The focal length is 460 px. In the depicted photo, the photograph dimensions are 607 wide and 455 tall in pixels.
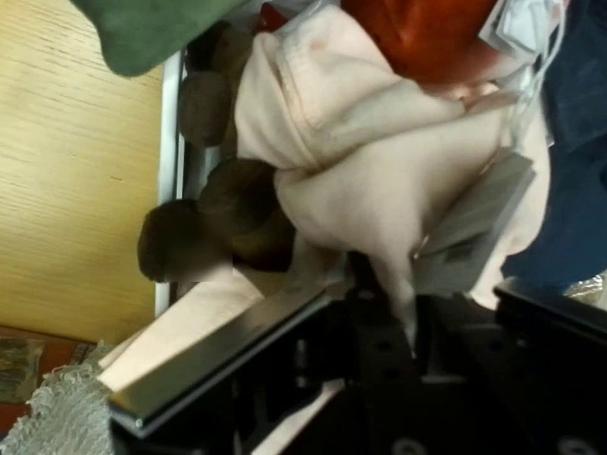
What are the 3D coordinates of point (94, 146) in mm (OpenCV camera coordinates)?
(-146, -56, 323)

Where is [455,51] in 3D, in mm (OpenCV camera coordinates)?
(55, -64, 168)

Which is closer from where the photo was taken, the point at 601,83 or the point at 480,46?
the point at 480,46

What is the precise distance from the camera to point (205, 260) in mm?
173

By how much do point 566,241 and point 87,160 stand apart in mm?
316

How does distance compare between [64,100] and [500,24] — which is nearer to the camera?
[500,24]

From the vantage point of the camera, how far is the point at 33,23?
298mm

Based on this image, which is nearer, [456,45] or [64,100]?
[456,45]

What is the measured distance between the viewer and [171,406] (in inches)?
3.31

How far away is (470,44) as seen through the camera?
0.165 metres

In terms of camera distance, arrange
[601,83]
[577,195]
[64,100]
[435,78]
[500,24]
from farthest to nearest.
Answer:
[64,100] > [577,195] > [601,83] > [435,78] > [500,24]

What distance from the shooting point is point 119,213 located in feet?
1.109

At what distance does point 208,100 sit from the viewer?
168 mm

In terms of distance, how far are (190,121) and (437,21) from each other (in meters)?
0.094

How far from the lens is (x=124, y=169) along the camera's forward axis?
1.086ft

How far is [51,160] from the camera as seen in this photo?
32.0 centimetres

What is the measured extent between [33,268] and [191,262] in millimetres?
225

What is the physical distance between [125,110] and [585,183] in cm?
29.5

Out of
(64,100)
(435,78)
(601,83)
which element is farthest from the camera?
(64,100)

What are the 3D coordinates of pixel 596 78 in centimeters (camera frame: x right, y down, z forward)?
(13.8, -7.0, 21.9)

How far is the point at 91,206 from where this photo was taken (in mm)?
333

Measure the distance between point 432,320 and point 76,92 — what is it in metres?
0.291

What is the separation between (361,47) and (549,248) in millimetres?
181
